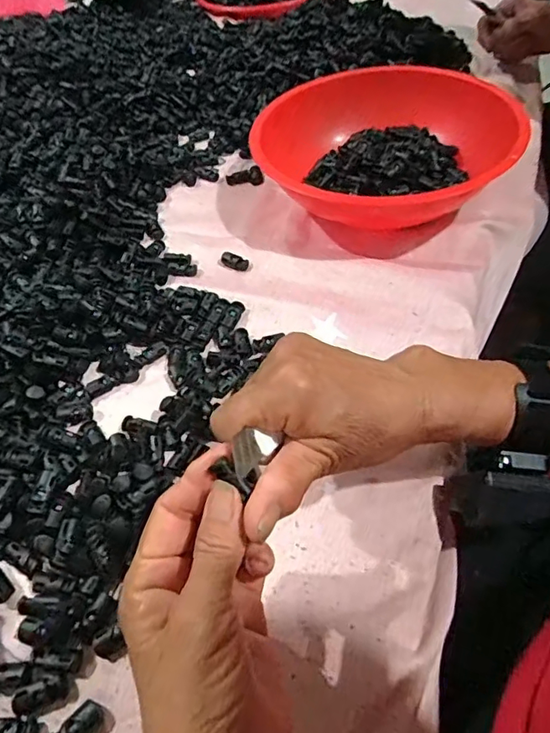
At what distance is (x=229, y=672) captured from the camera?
0.708 ft

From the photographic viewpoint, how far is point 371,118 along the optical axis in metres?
0.554

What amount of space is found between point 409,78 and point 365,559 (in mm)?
476

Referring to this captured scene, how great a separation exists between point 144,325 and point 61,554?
0.620 ft

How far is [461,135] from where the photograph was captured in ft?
1.739

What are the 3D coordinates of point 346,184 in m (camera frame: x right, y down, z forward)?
(0.072, -0.187, 0.524)

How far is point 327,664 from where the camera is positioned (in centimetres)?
29.7

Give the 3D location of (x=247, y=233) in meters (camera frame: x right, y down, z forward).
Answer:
(-0.028, -0.137, 0.522)

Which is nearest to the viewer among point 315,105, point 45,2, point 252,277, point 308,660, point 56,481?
point 308,660

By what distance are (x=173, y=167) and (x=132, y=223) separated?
0.115 m

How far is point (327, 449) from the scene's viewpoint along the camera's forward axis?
0.270 meters

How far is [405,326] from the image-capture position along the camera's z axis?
0.434 m

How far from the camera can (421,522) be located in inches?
13.49

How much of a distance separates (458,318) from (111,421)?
0.936ft

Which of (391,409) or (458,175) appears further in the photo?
(458,175)

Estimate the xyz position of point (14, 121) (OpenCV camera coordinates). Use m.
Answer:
(-0.297, -0.281, 0.558)

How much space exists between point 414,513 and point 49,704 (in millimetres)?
233

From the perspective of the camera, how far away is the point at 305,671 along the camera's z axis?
296mm

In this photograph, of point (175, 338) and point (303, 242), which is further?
point (303, 242)

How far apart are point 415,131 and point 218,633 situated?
1.649 feet

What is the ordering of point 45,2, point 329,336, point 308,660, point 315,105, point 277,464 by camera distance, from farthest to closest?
point 45,2, point 315,105, point 329,336, point 308,660, point 277,464

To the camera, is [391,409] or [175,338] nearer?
[391,409]

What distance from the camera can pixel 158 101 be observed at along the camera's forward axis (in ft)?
2.143
